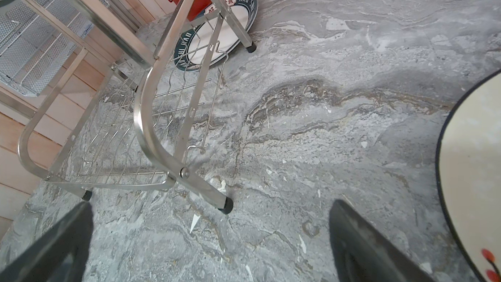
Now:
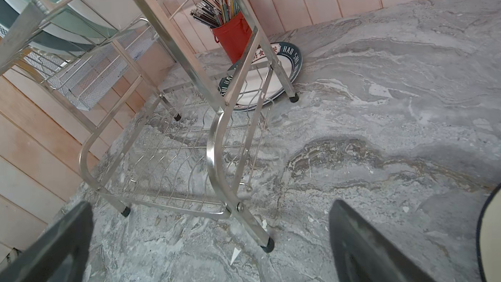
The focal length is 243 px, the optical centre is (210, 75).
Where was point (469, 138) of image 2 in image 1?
[427, 57]
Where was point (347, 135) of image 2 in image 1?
[304, 77]
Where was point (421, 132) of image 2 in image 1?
[379, 60]
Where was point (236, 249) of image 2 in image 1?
[196, 216]
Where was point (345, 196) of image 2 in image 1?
[303, 141]
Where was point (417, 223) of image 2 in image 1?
[376, 156]
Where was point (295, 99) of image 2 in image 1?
[252, 48]
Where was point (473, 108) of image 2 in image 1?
[431, 26]
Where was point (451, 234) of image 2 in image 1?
[410, 163]
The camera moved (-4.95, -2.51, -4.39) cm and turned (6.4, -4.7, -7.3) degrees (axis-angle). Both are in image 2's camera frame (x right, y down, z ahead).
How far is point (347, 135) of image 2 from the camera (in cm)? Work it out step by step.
In image 1: (304, 77)
Lens distortion: small
Without the rotation = (304, 77) rotated by (-6.4, 4.7, 7.3) degrees = (326, 119)
Disparity in x = 326 - 347 = -21 px
Pixels from centre = 326 - 210 = 116 px
Depth = (focal length * move right - pixels from centre * move ahead) / disparity = (243 * (-4.95) - 116 * (-4.39)) / (-21) = (-1202.85 - (-509.24)) / (-21) = -693.61 / (-21) = 33.0 cm
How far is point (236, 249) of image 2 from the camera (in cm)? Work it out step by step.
In image 1: (196, 216)
Lens distortion: small, but non-square pixels can throw off triangulation
Estimated depth ~ 31.0 cm
